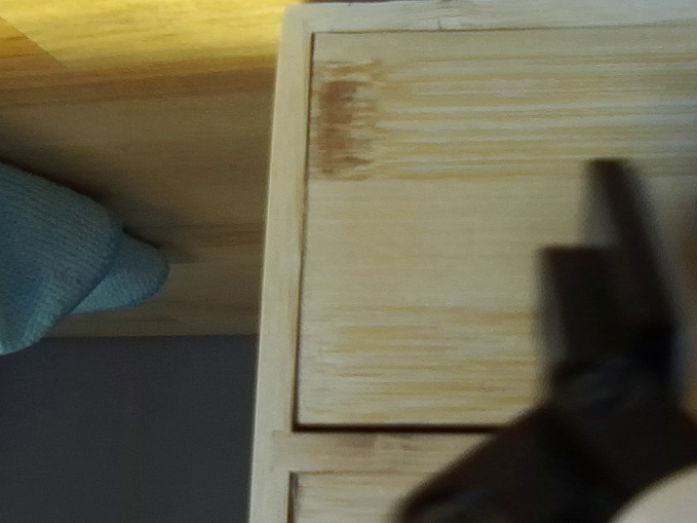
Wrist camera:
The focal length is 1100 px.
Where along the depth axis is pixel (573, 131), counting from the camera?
17.8 cm

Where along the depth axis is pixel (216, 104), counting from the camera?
26.0 cm

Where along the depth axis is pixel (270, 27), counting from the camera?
21.5 cm

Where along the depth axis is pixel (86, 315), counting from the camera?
58.1 cm

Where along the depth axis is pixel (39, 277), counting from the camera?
31.3 cm

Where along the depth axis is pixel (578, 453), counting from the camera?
9.8 cm

